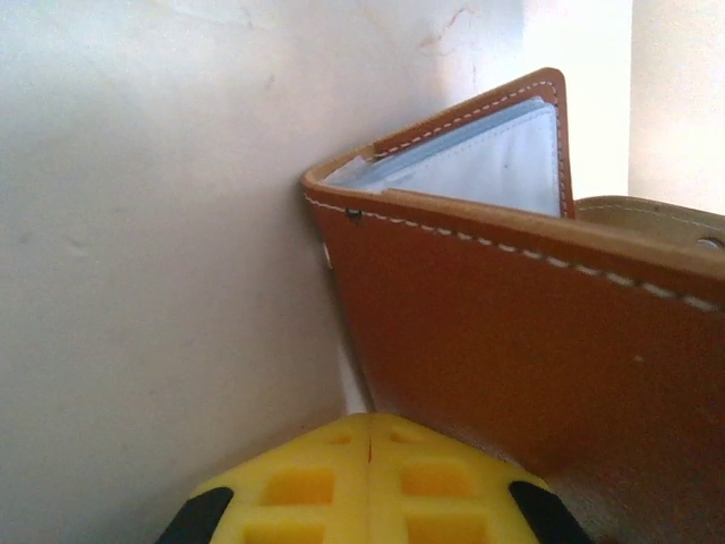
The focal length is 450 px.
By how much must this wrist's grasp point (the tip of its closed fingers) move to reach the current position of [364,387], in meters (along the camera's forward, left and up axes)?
(0.013, 0.001, 0.007)

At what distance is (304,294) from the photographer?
0.09 meters

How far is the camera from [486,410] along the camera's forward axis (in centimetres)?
7.3

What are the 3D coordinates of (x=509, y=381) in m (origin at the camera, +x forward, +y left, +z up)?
(0.066, -0.022, -0.016)

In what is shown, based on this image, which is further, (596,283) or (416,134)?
(416,134)

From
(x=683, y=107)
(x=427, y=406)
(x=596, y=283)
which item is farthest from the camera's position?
(x=683, y=107)

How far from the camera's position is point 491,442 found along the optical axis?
0.253 ft

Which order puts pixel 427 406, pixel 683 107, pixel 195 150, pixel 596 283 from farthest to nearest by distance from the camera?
pixel 683 107
pixel 427 406
pixel 195 150
pixel 596 283

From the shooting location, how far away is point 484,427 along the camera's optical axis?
0.08m

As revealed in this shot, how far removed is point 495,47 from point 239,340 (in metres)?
0.14

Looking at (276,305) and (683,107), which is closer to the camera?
(276,305)

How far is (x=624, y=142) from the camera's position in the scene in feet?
1.57

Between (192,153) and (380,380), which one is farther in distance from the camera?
(380,380)

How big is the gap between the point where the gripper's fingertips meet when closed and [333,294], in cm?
3.1

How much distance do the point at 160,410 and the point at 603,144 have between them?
0.40 meters

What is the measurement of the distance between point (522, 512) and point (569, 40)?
0.885 ft

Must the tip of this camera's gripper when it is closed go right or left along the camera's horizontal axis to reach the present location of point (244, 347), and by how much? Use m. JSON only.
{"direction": "left", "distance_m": 0.022}

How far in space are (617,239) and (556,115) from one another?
2.81 inches

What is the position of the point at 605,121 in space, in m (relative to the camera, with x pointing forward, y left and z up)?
(0.365, -0.201, 0.124)

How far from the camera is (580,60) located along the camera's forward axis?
0.28m

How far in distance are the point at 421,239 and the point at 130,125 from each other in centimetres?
4.2

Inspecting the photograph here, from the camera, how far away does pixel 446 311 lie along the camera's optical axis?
0.07 m

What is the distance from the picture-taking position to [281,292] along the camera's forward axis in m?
0.08

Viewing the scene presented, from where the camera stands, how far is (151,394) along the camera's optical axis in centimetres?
6.4

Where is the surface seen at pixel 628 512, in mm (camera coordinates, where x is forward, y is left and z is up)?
(61, -37, -34)

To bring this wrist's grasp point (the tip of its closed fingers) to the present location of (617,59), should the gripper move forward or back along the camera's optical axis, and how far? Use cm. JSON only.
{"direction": "forward", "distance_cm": 30.8}
